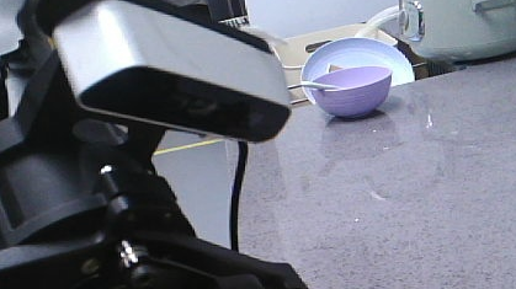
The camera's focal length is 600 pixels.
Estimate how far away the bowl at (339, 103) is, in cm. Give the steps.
Real size ≈ 11.5 cm
Edge pixels: (312, 92), (388, 92)
Apparent size = 388 − 312 = 76 px
Distance from the camera = focal length × real size / apparent size = 600 × 11.5 / 76 = 90.8 cm
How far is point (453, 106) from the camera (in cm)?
87.3
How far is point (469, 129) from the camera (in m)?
0.789
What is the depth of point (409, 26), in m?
1.161
